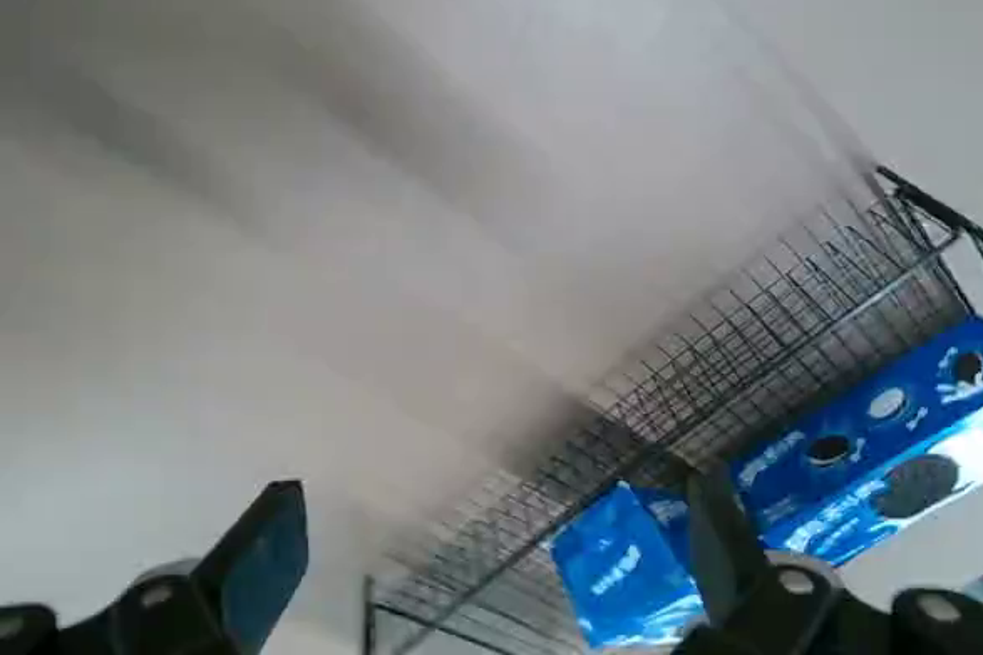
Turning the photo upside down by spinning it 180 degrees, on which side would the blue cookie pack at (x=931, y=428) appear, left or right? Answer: left
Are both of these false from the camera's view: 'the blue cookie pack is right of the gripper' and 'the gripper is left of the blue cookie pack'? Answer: no
